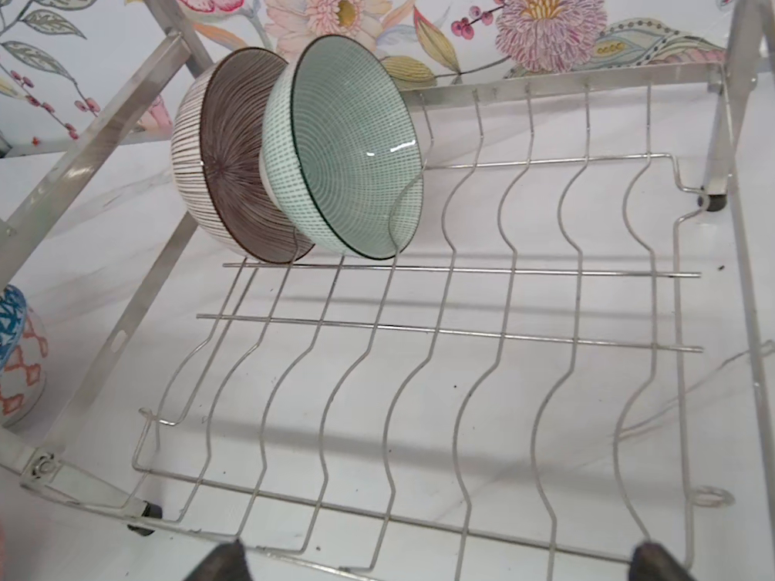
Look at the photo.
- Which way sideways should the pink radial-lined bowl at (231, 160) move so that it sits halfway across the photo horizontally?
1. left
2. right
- 2.
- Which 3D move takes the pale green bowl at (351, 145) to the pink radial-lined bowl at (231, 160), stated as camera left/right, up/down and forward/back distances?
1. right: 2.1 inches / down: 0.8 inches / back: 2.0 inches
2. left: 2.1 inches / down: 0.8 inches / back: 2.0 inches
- 2.
